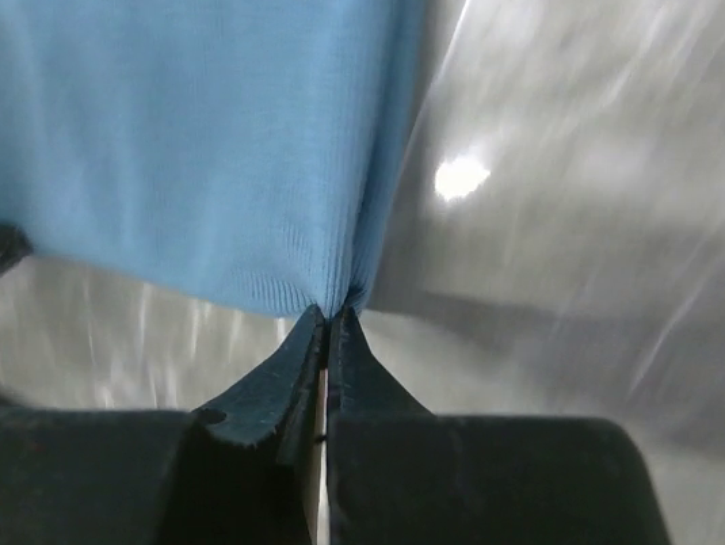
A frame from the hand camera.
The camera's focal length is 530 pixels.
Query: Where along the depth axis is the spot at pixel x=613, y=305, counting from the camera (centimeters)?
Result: 13.1 cm, roughly.
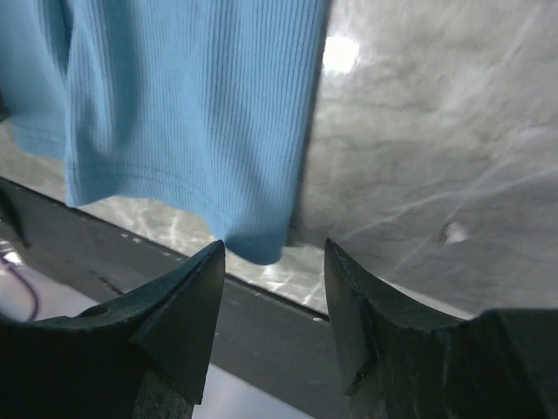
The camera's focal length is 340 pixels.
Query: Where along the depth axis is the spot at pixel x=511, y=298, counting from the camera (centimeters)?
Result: 12.1 cm, roughly.
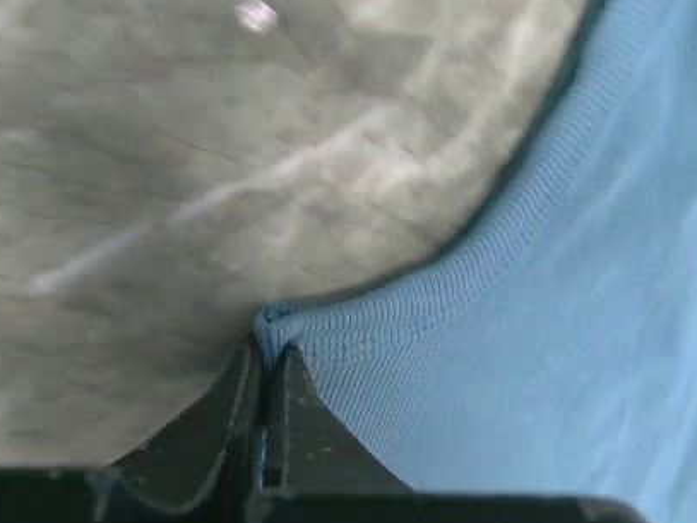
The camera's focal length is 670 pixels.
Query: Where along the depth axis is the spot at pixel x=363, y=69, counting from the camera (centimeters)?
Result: 14.0 cm, roughly.
